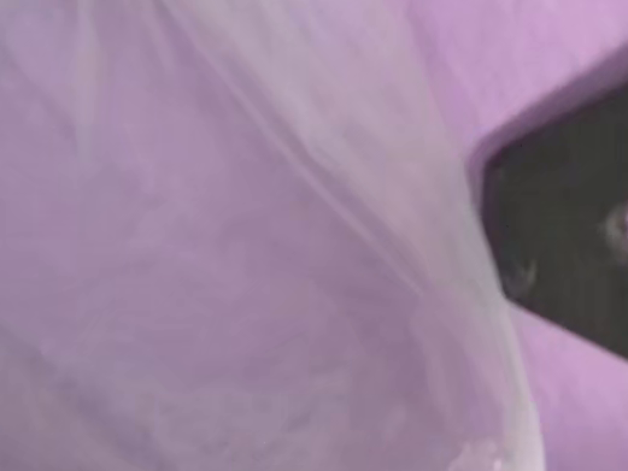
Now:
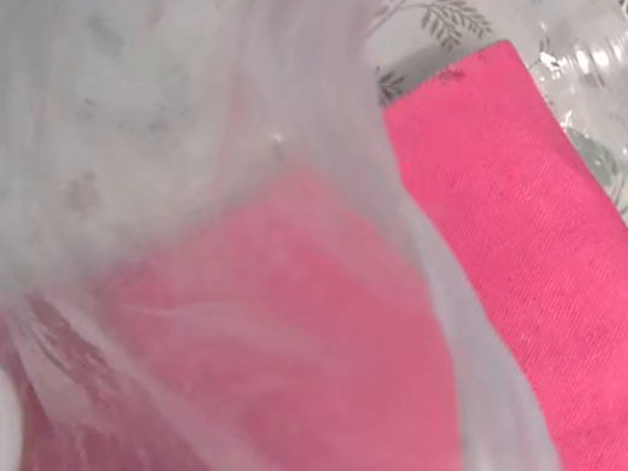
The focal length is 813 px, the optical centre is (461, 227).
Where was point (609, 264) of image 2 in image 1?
hidden
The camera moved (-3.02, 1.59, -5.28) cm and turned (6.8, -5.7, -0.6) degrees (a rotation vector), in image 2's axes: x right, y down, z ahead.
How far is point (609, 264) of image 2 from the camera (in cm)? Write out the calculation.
Match in image 1: hidden, so can't triangulate
Depth ~ 27.8 cm
